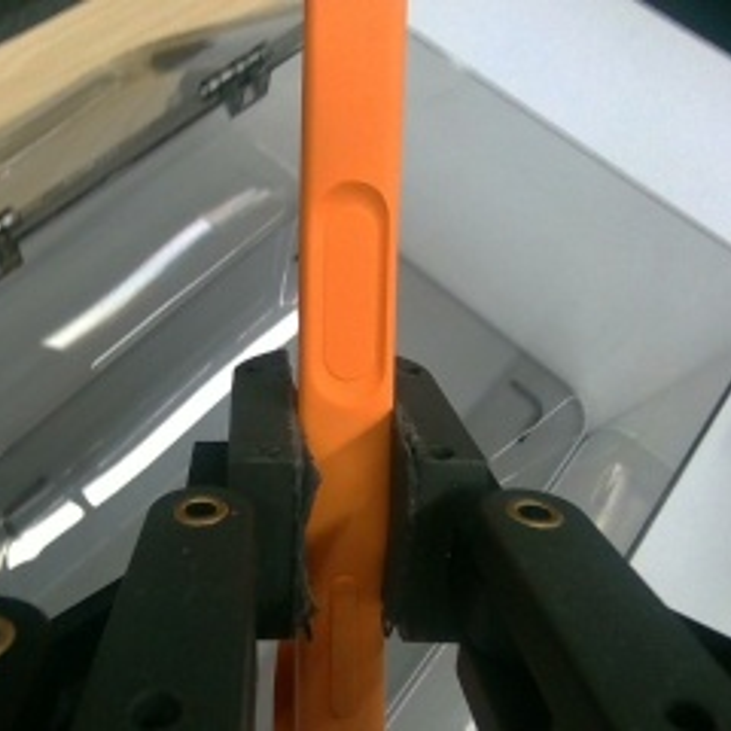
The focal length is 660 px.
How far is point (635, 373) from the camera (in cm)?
26.6
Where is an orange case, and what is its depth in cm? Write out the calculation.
Location: (354, 31)
Edges: (301, 363), (392, 366)
Apparent size = √((392 − 301)² + (366 − 363)²) = 91 px
Real size ≈ 1.2 cm
Distance from the camera = focal length × real size ÷ apparent size = 660 × 1.2 ÷ 91 = 8.7 cm
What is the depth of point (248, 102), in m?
0.220
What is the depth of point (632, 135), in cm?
37.0
